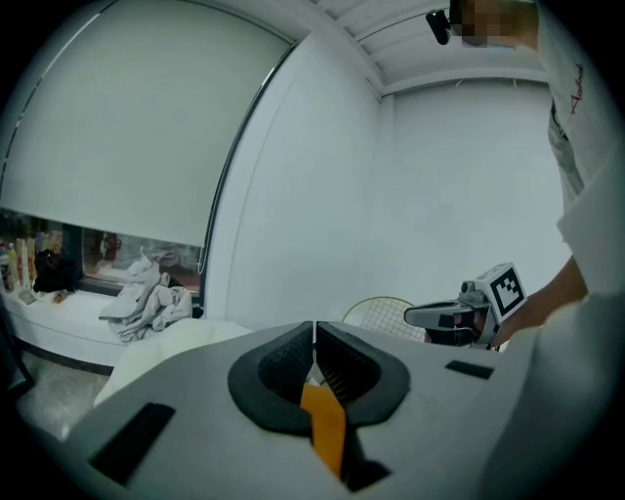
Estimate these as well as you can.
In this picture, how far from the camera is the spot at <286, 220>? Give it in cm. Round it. I'd estimate 78 cm.
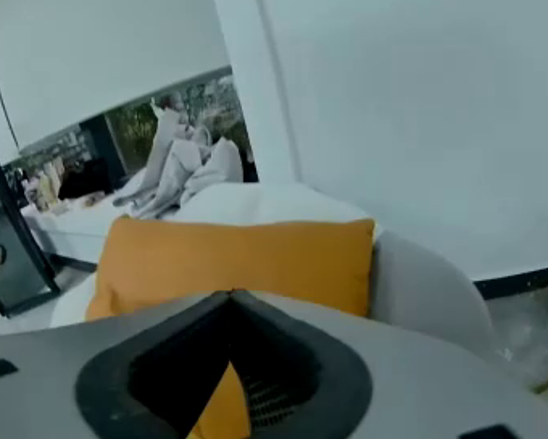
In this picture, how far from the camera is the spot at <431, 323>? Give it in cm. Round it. I'd estimate 31 cm.
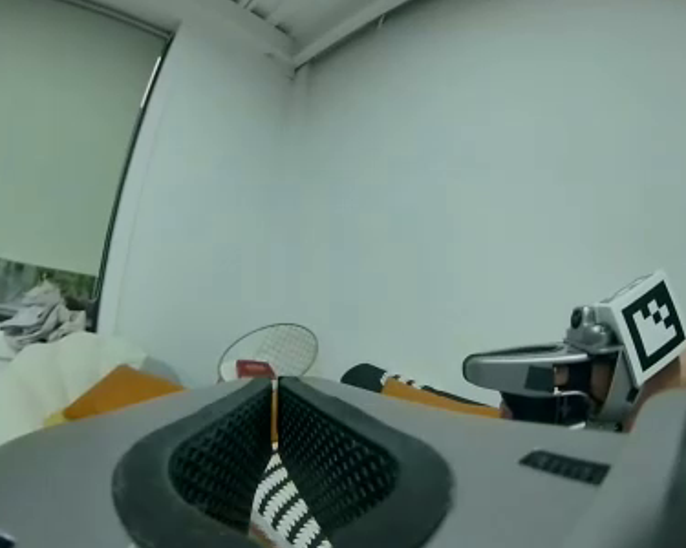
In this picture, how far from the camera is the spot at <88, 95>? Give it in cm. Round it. I'd estimate 97 cm.
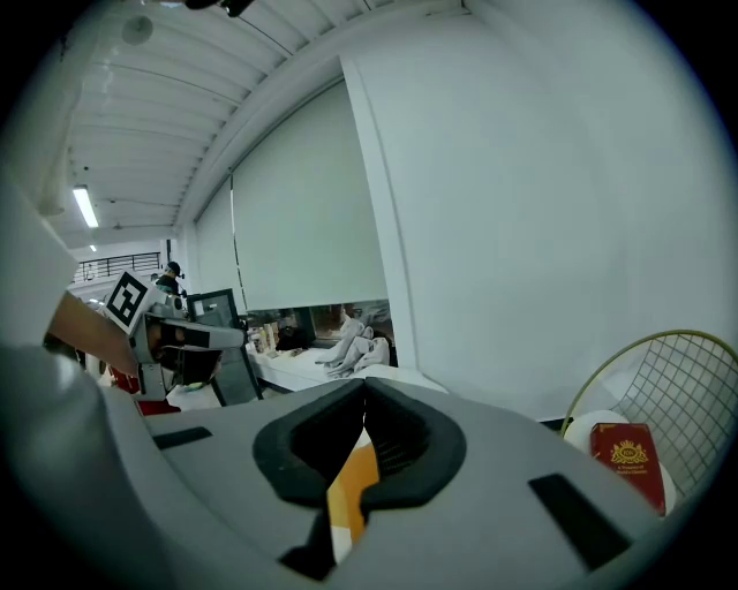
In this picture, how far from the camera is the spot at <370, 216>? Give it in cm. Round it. I'd estimate 96 cm.
